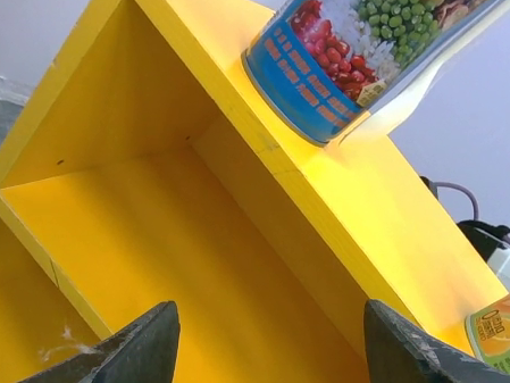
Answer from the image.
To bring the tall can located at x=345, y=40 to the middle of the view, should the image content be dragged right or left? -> Left
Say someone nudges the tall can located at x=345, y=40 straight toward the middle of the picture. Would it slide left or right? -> Left
